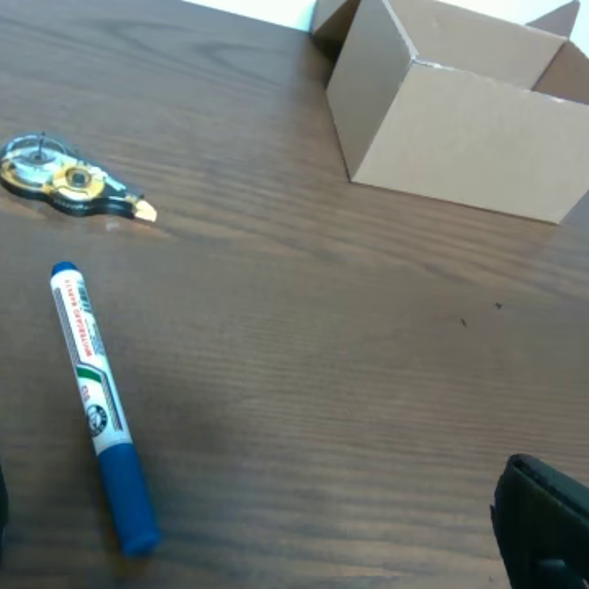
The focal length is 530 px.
Could you work out how far sideways the hand must move to line up with the blue marker at x=102, y=406? Reply in plain English. Something like 5.8cm left.
Could you work out how far sideways the hand must move to line up with the box at x=488, y=123? Reply in plain English. Something like 16.6cm right.
How far from the camera would you say the blue marker at x=102, y=406 is? Reply in plain English. It's about 21.6cm away.
In the gripper's frame of reference, is the box at x=488, y=123 up or down from the jaws' axis, and how much? Reply in plain English. Should be 1.9cm up.
In gripper-forward terms, how far away is the box at x=488, y=123 from the tips? Reply in plain English. Approximately 30.8cm.
